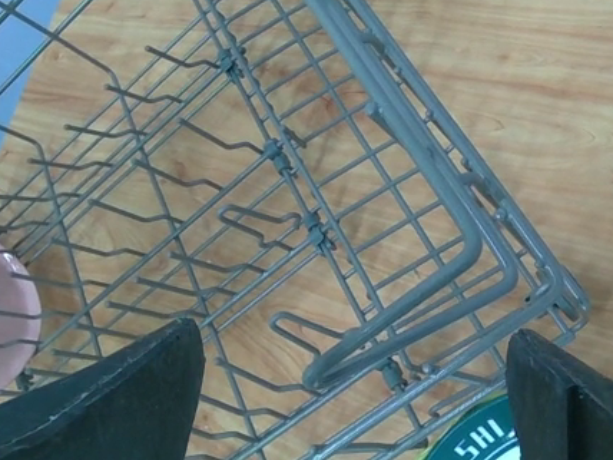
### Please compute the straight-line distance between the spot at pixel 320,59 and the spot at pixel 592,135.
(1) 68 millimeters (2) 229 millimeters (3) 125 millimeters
2

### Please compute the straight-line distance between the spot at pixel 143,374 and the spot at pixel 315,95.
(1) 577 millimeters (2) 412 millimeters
2

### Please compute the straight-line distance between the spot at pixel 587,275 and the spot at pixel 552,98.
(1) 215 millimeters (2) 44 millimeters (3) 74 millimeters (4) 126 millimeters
4

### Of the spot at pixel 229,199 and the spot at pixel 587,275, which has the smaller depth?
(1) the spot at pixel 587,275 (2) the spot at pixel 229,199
1

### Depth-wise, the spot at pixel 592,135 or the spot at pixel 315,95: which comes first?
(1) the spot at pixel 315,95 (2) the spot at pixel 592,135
2

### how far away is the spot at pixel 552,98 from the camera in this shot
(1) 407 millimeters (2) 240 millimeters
1

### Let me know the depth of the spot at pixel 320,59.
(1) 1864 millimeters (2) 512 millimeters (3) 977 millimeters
2

